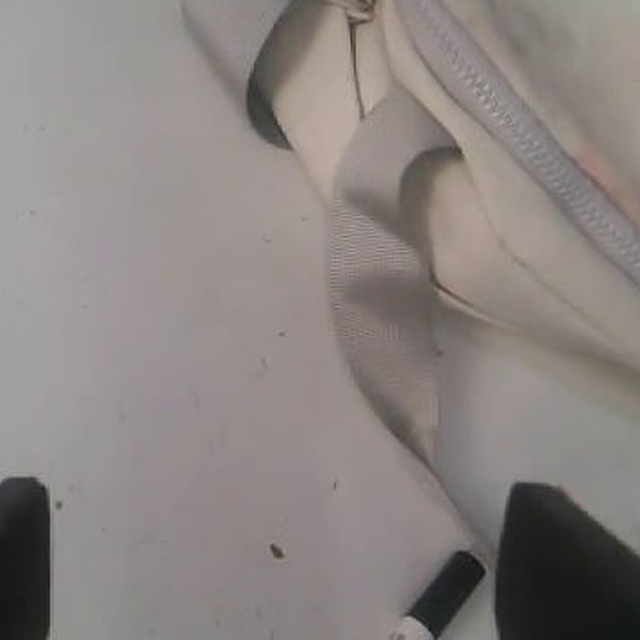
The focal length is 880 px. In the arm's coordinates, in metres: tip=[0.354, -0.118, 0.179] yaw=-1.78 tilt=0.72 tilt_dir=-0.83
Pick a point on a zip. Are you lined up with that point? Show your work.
Zip: pixel (449, 52)
Going straight down, the gripper lands at: (15, 505)
Gap right in the image: about 0.126 m
Gap up in the image: about 0.154 m
Image right, in the arm's axes = (cos(yaw), sin(yaw)) = (cos(-1.78), sin(-1.78)) = (-0.208, -0.978)
Image up, in the arm's axes = (-sin(yaw), cos(yaw)) = (0.978, -0.208)
Move = gap right * image right + gap up * image up = 0.126 * (-0.208, -0.978) + 0.154 * (0.978, -0.208) = (0.124, -0.155) m
Target = tip + move = (0.354, -0.118) + (0.124, -0.155) = (0.478, -0.273) m
Length of the move = sqrt(0.124^2 + (-0.155)^2) = 0.198 m
Lined up (within 0.02 m)? 0.198 >= 0.02, so no
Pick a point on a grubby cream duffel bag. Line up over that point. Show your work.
Grubby cream duffel bag: pixel (562, 120)
Going straight down, the gripper lands at: (15, 505)
Gap right in the image: about 0.171 m
Gap up in the image: about 0.135 m
Image right, in the arm's axes = (cos(yaw), sin(yaw)) = (cos(-1.78), sin(-1.78)) = (-0.208, -0.978)
Image up, in the arm's axes = (-sin(yaw), cos(yaw)) = (0.978, -0.208)
Move = gap right * image right + gap up * image up = 0.171 * (-0.208, -0.978) + 0.135 * (0.978, -0.208) = (0.096, -0.195) m
Target = tip + move = (0.354, -0.118) + (0.096, -0.195) = (0.450, -0.313) m
Length of the move = sqrt(0.096^2 + (-0.195)^2) = 0.217 m
Lined up before the move (within 0.02 m)? 0.217 >= 0.02, so no
